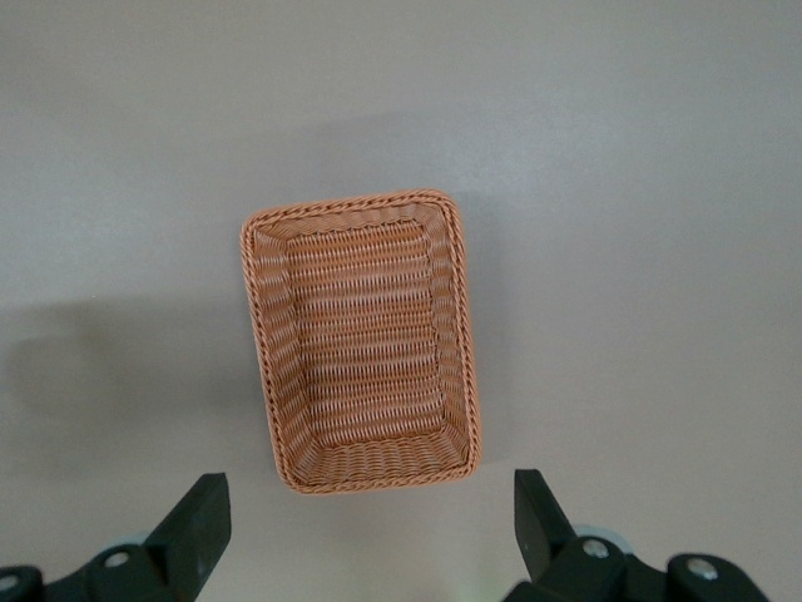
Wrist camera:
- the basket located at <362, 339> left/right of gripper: left
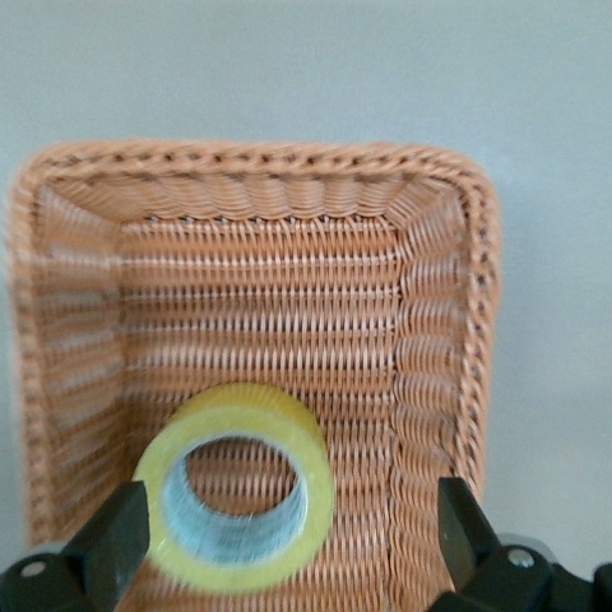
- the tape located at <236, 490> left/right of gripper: left
